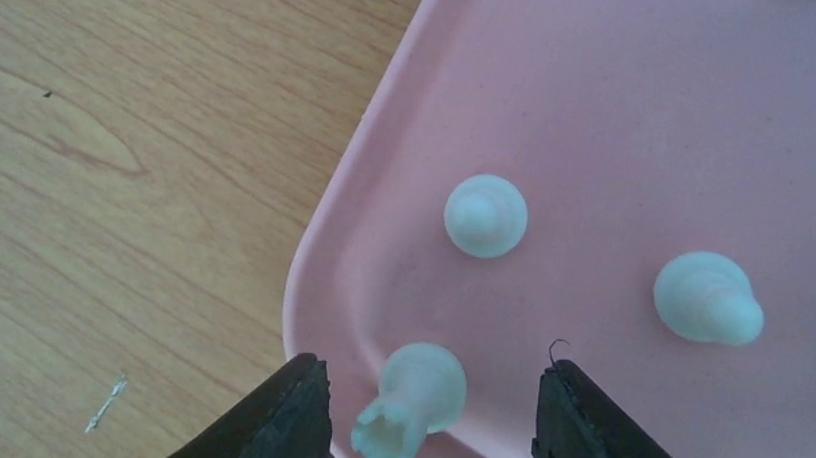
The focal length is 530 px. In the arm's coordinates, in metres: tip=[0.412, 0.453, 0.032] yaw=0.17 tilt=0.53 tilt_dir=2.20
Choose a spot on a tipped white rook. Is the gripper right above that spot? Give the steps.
Tipped white rook: at (413, 396)
Going straight down, the gripper lands at: (438, 386)
Gap right in the image ~ -0.004 m
Gap up in the image ~ 0.000 m
Image right, in the arm's axes = (cos(yaw), sin(yaw)) = (cos(0.17), sin(0.17)) = (0.986, 0.169)
Image up, in the arm's axes = (-sin(yaw), cos(yaw)) = (-0.169, 0.986)
Move = gap right * image right + gap up * image up = -0.004 * (0.986, 0.169) + 0.000 * (-0.169, 0.986) = (-0.004, -0.001) m
Target = tip + move = (0.412, 0.453) + (-0.004, -0.001) = (0.408, 0.452) m
Distance to move = sqrt((-0.004)**2 + (-0.001)**2) = 0.004 m
Lined up (within 0.02 m)? 0.004 < 0.02, so yes
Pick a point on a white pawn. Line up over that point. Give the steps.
White pawn: at (484, 213)
Going straight down, the gripper lands at: (438, 386)
Gap right in the image ~ 0.007 m
Gap up in the image ~ 0.031 m
Image right, in the arm's axes = (cos(yaw), sin(yaw)) = (cos(0.17), sin(0.17)) = (0.986, 0.169)
Image up, in the arm's axes = (-sin(yaw), cos(yaw)) = (-0.169, 0.986)
Move = gap right * image right + gap up * image up = 0.007 * (0.986, 0.169) + 0.031 * (-0.169, 0.986) = (0.002, 0.032) m
Target = tip + move = (0.412, 0.453) + (0.002, 0.032) = (0.414, 0.485) m
Distance to move = sqrt(0.002**2 + 0.032**2) = 0.032 m
Lined up to begin with (within 0.02 m)? 0.032 >= 0.02, so no
